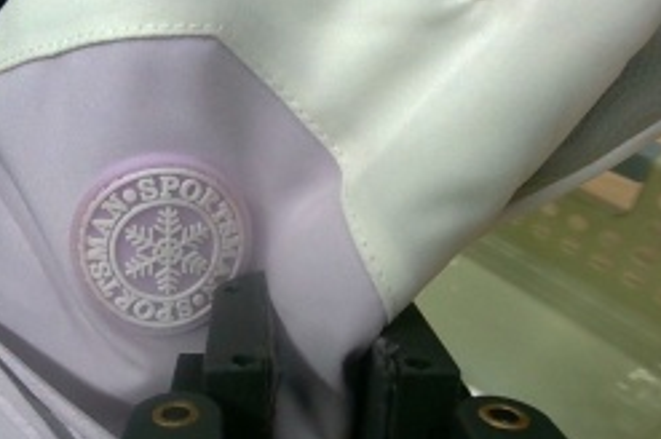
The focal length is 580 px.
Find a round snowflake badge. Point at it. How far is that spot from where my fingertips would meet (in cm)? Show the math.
Where the fingertips would meet: at (294, 333), depth ≈ 11.2 cm
Round snowflake badge: at (161, 250), depth ≈ 9.1 cm
Ahead = object depth - fingertip depth = 9.1 - 11.2 = -2.1 cm
Right of the fingertips ≈ -2.2 cm
Down from the fingertips ≈ -1.4 cm
Total distance = √(ahead² + right² + down²) = √((-2.1)² + (-2.2)² + (-1.4)²) = 3.3 cm
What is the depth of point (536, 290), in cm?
28.8
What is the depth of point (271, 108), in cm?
8.7
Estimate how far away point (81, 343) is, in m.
0.096
